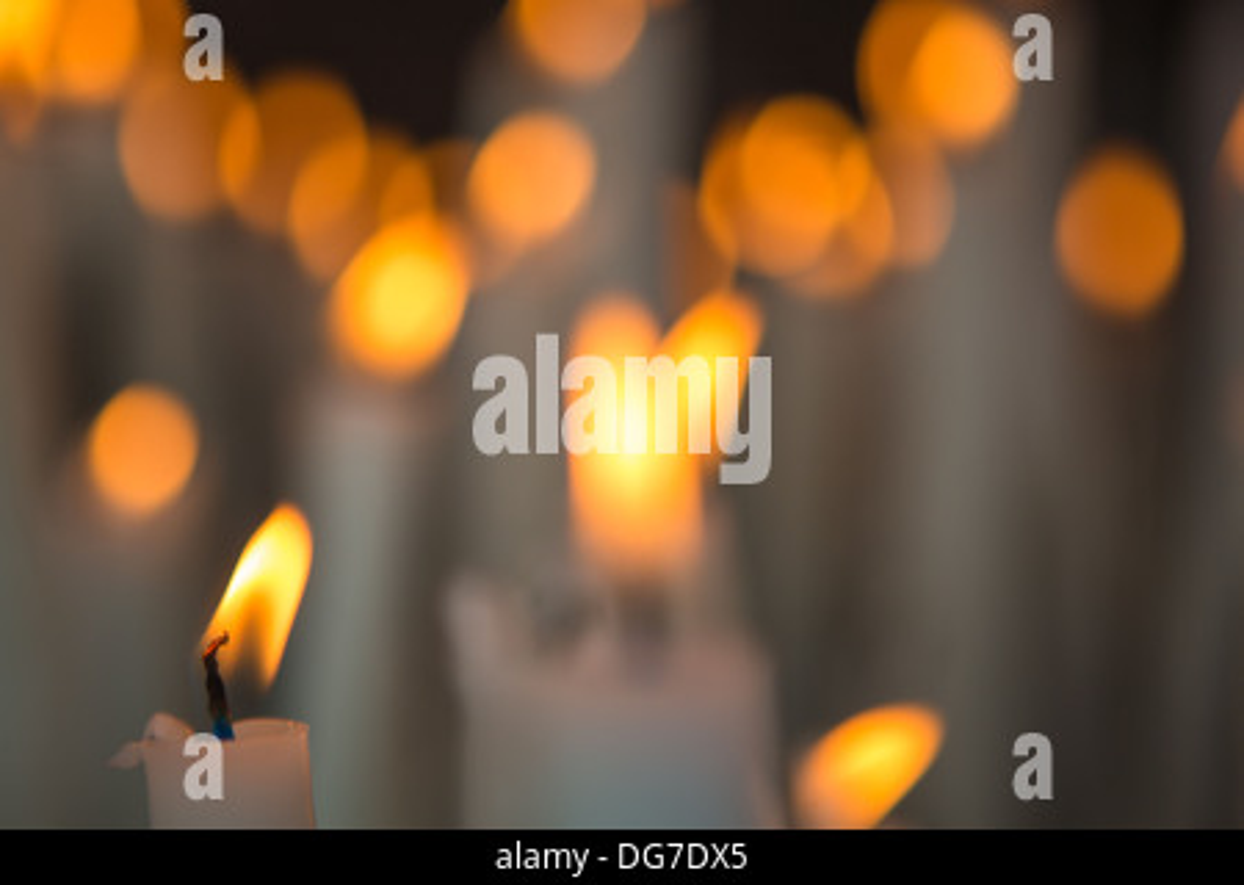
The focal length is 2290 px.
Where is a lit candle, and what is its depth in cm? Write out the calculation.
Location: (377, 532)
Opposite edges: (366, 825), (393, 222)
Size in the image = sqrt((393 - 366)^2 + (825 - 222)^2) = 604 px
Real size ≈ 10.5 cm
Depth = focal length * real size / size in the image = 2290 * 10.5 / 604 = 39.8 cm
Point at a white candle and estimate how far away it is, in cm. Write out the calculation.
Location: (247, 742)
Opposite edges: (211, 825), (286, 507)
Size in the image = sqrt((286 - 211)^2 + (825 - 507)^2) = 327 px
Real size ≈ 4.2 cm
Depth = focal length * real size / size in the image = 2290 * 4.2 / 327 = 29.4 cm
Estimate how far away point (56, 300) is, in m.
0.391
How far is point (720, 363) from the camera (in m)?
0.403
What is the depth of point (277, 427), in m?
0.397
